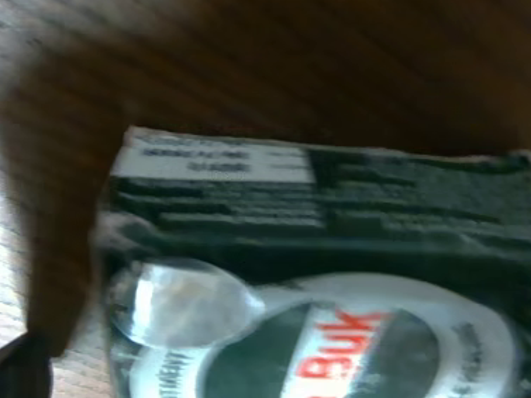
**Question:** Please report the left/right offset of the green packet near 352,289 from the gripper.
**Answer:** right by 13 mm

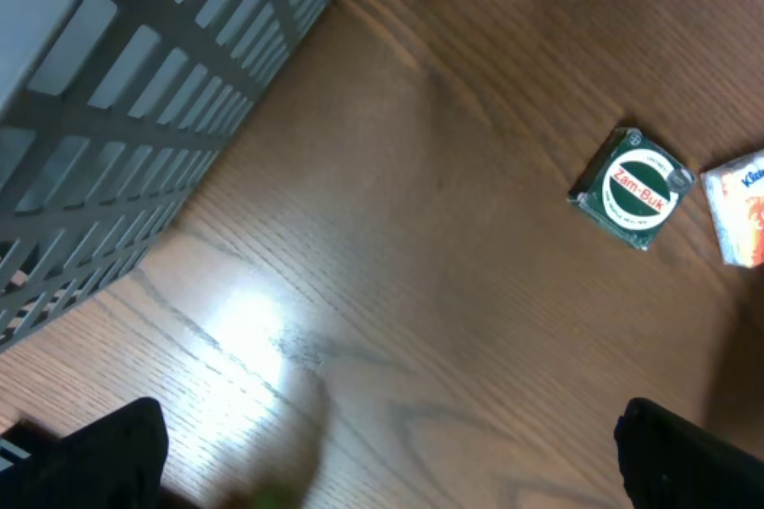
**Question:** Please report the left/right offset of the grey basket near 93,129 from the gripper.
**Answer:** left by 88 mm

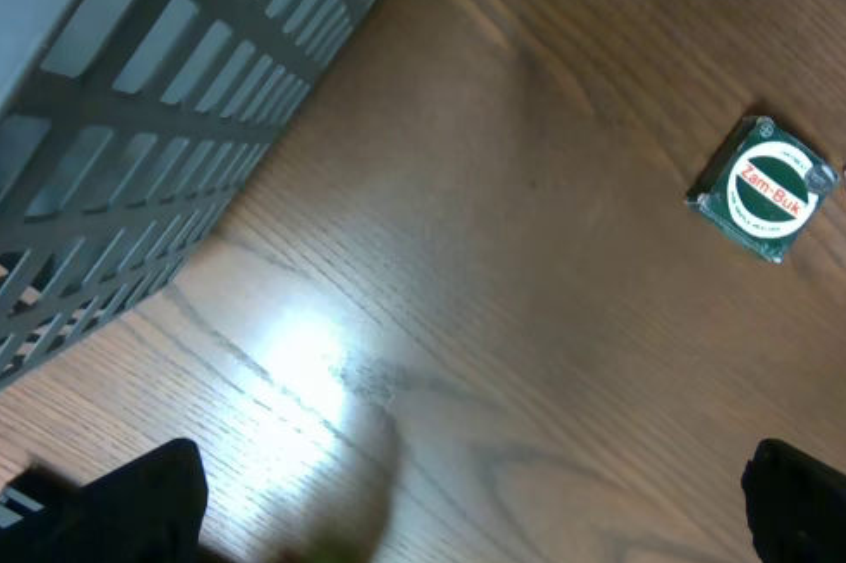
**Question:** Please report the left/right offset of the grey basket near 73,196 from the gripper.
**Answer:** left by 105 mm

